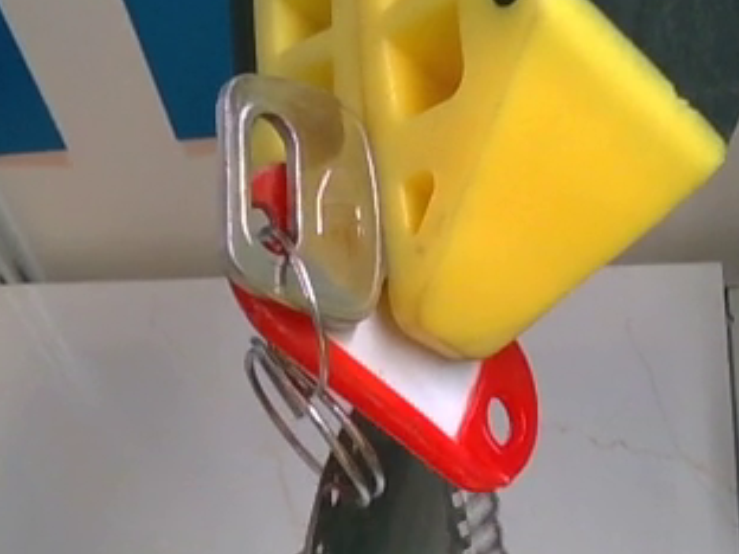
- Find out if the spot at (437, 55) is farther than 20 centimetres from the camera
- no
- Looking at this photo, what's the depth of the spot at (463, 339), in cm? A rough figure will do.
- 10 centimetres
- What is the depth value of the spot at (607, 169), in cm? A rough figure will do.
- 10 centimetres
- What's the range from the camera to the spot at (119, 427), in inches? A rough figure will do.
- 29 inches
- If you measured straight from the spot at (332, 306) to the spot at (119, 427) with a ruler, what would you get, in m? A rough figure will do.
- 0.69 metres
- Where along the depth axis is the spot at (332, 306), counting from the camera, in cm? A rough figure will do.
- 9 centimetres
